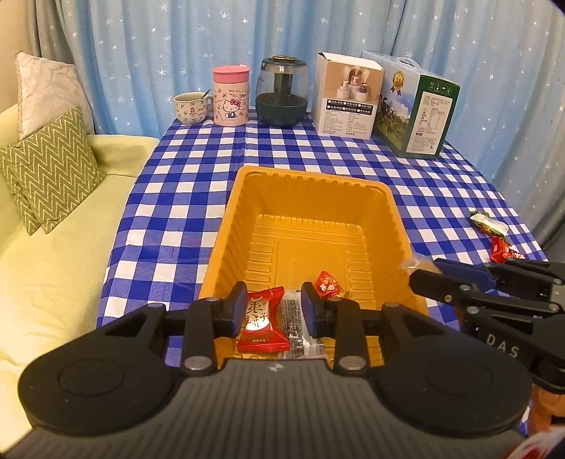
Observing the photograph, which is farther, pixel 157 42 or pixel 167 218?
pixel 157 42

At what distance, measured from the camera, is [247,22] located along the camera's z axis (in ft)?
2.16

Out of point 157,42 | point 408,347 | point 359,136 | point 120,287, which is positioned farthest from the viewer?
point 157,42

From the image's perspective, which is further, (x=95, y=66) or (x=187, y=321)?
(x=95, y=66)

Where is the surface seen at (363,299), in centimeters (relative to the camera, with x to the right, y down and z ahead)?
(10.7, 9.2, 29.7)

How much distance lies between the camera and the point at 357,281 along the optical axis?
31.7 cm

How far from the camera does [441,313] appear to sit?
28.1 centimetres

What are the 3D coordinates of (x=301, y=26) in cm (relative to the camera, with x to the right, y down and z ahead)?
(8.6, -62.9, 66.9)

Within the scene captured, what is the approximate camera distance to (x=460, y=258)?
347 millimetres

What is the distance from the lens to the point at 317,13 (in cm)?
64.4

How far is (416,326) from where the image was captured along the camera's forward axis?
0.08 metres

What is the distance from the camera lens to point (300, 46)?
0.72m

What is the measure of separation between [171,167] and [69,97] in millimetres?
875

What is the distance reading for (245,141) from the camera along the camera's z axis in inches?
21.33

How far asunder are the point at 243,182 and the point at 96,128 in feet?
3.77

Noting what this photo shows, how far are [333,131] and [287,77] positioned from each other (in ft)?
0.55

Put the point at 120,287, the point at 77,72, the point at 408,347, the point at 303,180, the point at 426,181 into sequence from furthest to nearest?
1. the point at 77,72
2. the point at 426,181
3. the point at 303,180
4. the point at 120,287
5. the point at 408,347

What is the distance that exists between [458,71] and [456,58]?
0.168 ft

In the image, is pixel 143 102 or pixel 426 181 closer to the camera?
pixel 426 181

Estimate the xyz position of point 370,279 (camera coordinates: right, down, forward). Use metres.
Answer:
(0.123, 0.072, 0.318)

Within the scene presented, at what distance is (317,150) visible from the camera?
537 millimetres

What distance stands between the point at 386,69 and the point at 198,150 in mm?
477

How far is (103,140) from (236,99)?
0.76m
